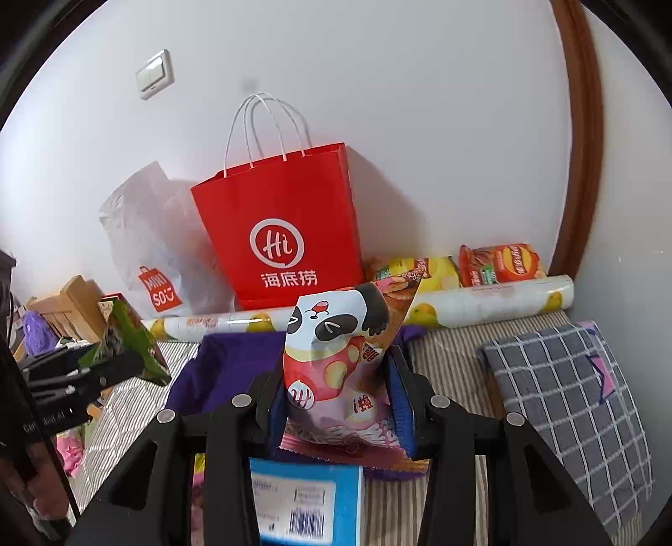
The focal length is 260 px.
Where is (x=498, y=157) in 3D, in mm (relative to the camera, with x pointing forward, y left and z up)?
(357, -279, 229)

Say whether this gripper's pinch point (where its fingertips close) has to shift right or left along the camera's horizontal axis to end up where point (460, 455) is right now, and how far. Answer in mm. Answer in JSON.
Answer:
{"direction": "right", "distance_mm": 29}

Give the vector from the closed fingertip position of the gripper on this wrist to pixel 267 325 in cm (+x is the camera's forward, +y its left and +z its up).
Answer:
(25.7, 11.7, -2.5)

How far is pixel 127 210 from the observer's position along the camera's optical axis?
0.289 m

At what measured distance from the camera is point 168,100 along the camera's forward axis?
30.4 cm

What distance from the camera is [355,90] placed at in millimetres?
316

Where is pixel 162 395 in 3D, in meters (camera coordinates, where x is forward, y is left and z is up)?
(0.341, 0.314, -0.192)

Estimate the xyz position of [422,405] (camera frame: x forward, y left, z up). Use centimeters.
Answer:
(7.1, -2.5, -3.7)

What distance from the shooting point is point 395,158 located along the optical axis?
0.385 m

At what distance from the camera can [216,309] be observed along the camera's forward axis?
44.7 cm

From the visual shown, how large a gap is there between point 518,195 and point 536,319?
237 millimetres

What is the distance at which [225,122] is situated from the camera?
34.7 centimetres

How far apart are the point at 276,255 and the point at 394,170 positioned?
24.0cm

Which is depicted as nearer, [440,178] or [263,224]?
[263,224]

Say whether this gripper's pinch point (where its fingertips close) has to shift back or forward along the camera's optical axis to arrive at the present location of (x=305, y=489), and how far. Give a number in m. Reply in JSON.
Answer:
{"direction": "forward", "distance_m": 0.047}

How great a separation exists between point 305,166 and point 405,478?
380mm

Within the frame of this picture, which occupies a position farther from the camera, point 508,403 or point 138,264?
point 138,264

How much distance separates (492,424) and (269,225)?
0.347 meters

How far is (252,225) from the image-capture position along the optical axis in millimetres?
351

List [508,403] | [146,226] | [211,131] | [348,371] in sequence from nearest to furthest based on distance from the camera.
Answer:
1. [348,371]
2. [508,403]
3. [146,226]
4. [211,131]

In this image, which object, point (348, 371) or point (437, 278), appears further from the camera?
point (437, 278)

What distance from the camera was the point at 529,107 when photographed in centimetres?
28.2

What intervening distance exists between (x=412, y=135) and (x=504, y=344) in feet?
1.130

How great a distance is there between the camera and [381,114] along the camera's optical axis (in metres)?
0.339

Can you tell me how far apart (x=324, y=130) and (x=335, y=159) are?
11.7cm

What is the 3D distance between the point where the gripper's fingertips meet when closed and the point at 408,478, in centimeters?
20.3

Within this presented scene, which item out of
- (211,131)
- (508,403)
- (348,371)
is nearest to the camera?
(348,371)
